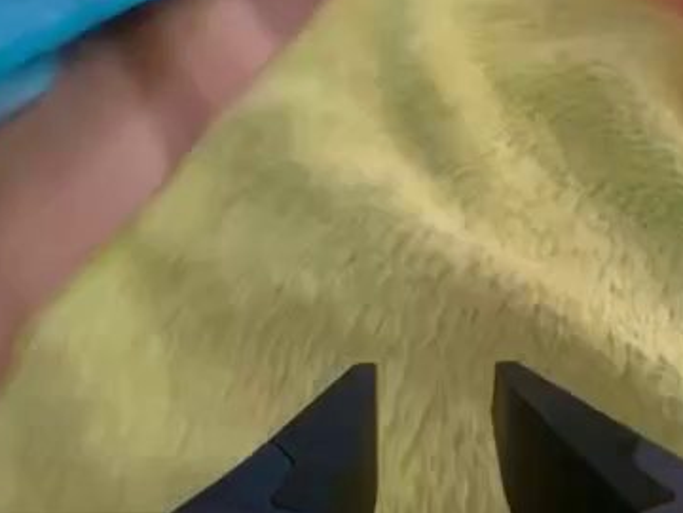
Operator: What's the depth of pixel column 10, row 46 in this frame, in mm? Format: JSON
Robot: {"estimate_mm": 172}
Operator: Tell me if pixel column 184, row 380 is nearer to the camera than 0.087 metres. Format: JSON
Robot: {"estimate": false}
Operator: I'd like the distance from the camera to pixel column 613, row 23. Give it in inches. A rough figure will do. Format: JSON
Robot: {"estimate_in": 7}
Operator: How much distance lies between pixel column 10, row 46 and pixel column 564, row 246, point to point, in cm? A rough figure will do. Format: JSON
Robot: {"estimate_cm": 15}
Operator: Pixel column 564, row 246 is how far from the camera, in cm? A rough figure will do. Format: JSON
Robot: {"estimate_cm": 15}
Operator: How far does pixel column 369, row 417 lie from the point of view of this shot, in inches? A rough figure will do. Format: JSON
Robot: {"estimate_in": 3}
